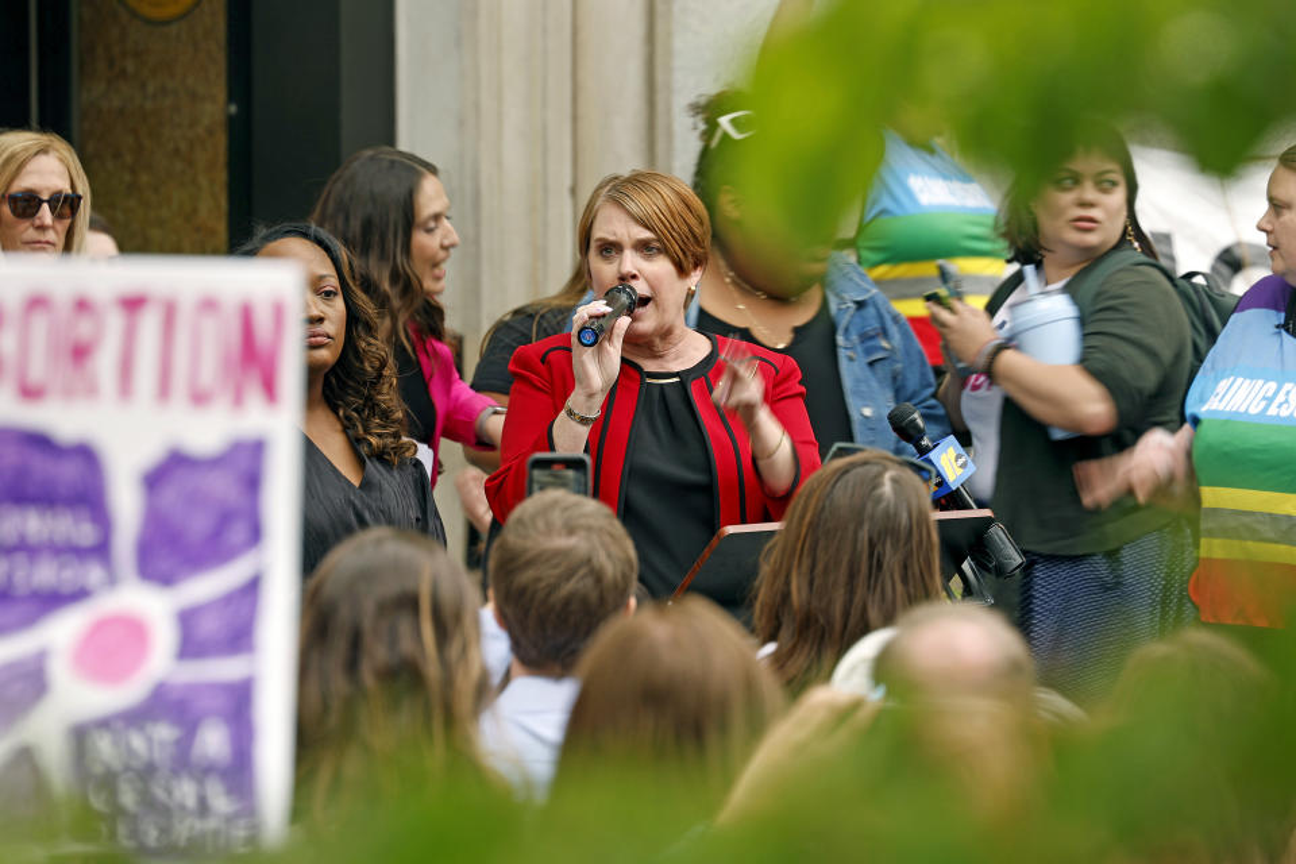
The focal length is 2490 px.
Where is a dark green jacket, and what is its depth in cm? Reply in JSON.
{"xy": [1140, 398], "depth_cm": 350.6}
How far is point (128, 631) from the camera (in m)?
1.84
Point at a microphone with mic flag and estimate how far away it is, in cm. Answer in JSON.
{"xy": [957, 497], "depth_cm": 355.7}
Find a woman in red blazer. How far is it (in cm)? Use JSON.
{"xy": [656, 394], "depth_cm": 359.6}
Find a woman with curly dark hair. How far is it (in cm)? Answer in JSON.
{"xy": [347, 404], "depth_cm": 360.1}
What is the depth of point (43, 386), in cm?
183.4
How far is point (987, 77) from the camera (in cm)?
156.8
